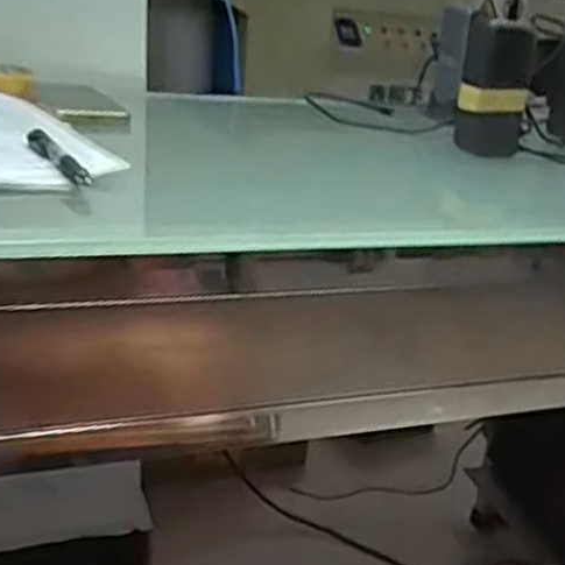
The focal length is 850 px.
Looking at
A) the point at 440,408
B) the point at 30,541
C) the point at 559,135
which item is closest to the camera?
the point at 440,408

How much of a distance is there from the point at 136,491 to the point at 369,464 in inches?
19.65

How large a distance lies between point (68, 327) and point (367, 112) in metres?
0.69

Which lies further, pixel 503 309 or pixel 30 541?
pixel 30 541

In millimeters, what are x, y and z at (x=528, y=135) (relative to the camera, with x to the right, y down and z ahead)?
(300, -179, 1034)

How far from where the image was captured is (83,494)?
1.15 m

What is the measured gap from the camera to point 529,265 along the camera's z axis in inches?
25.71

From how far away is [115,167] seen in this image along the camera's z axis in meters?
0.66

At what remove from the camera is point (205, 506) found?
5.133 ft

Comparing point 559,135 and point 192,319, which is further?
point 559,135

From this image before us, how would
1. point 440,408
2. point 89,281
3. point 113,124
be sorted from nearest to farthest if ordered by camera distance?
point 89,281 → point 440,408 → point 113,124

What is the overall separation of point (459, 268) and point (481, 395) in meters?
0.11

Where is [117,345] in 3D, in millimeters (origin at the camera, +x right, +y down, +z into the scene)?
(-110, 42, 577)

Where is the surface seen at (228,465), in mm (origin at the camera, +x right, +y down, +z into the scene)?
(-98, 335, 1554)

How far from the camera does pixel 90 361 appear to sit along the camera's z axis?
0.58 m

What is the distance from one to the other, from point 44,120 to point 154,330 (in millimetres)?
250

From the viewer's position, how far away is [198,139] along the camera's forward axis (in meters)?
1.05

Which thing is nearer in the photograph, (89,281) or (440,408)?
(89,281)

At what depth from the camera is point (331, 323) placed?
2.026 feet

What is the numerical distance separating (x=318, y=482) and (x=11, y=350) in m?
1.11

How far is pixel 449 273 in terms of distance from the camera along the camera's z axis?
0.63 m

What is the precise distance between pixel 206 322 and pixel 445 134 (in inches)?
19.93

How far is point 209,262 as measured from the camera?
54.5 centimetres
